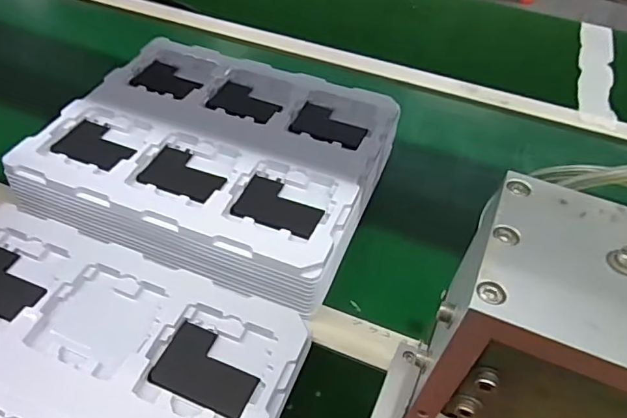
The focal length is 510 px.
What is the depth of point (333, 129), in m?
0.538
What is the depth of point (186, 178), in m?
0.482
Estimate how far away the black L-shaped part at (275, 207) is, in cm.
46.3
